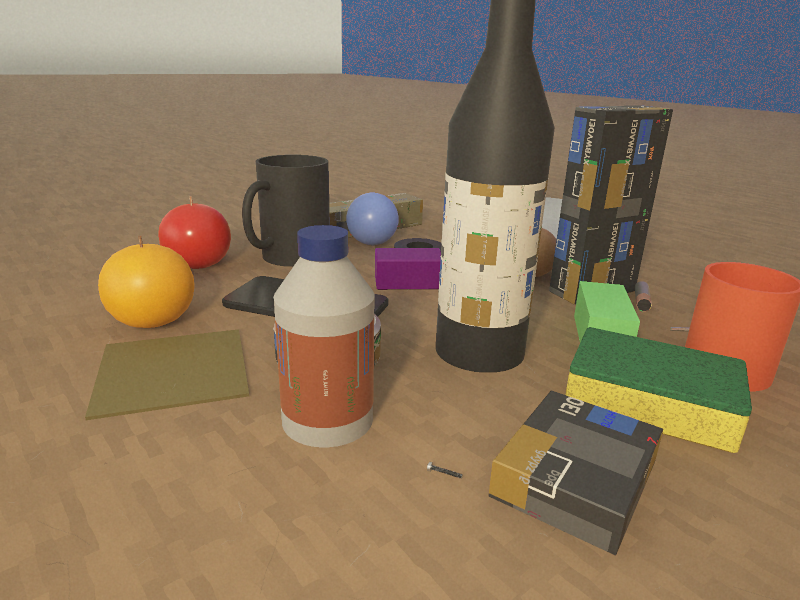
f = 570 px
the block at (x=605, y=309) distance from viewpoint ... 486 millimetres
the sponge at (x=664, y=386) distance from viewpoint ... 378 millimetres
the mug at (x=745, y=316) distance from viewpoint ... 421 millimetres
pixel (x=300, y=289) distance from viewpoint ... 334 millimetres
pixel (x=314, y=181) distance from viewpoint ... 634 millimetres
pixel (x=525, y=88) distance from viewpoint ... 383 millimetres
